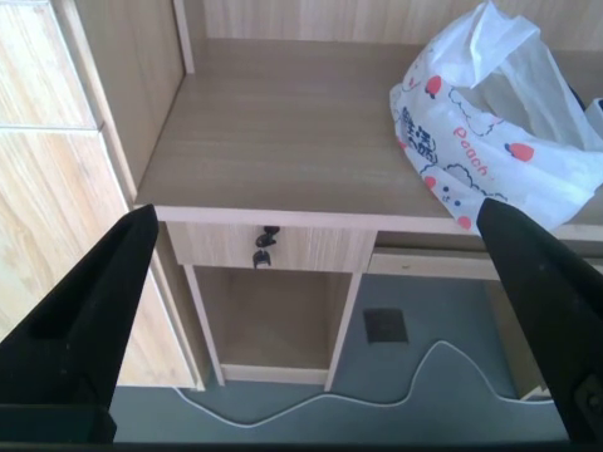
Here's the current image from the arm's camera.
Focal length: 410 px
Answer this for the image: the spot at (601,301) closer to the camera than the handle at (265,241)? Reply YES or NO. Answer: YES
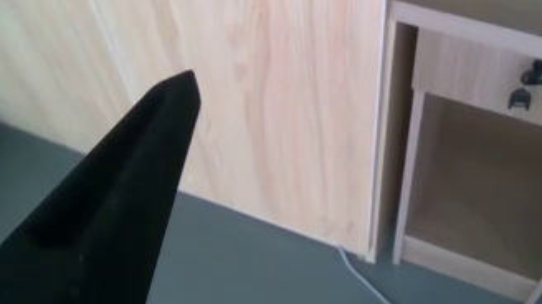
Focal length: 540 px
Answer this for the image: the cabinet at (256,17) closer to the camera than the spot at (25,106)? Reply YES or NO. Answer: YES
